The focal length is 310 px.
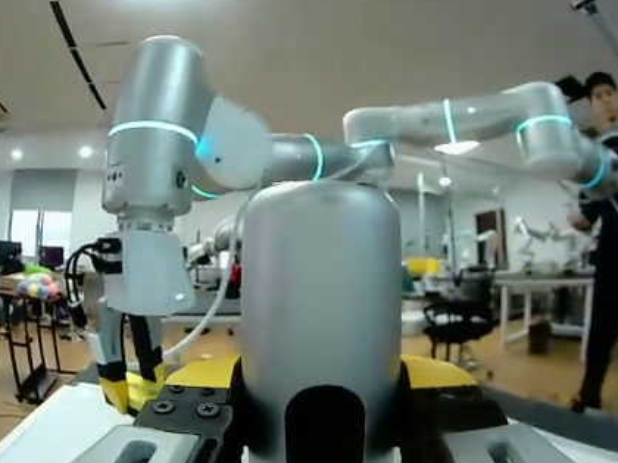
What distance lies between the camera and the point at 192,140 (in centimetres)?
28.7

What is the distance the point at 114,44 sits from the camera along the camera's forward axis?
71.46 inches

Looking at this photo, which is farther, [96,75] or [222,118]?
[96,75]

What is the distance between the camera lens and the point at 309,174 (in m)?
0.52

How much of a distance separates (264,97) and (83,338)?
347.5cm

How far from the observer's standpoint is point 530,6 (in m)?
1.35

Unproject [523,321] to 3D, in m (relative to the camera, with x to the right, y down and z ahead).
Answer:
(3.035, 1.316, 3.565)

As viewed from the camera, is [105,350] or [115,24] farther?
[115,24]

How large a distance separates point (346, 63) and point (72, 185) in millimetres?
4421

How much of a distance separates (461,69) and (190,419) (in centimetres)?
306.5

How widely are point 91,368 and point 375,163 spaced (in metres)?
0.70

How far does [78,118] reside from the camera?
2813 mm

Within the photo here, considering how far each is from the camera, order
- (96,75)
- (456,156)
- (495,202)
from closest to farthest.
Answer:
1. (96,75)
2. (456,156)
3. (495,202)

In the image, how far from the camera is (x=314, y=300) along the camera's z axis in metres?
0.07

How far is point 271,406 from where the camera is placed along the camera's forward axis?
0.07 meters

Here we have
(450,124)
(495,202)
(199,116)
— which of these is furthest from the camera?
(495,202)

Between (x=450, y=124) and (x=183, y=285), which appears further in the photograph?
(x=450, y=124)

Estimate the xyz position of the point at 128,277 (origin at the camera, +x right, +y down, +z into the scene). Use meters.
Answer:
(-0.157, 0.040, 0.237)

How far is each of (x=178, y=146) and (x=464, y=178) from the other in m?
5.30

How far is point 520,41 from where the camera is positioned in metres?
1.76

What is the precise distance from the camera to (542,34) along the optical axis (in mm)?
1583

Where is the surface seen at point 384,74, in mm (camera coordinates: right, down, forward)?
(679, -1442, 2535)

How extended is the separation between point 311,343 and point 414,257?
5.05 metres
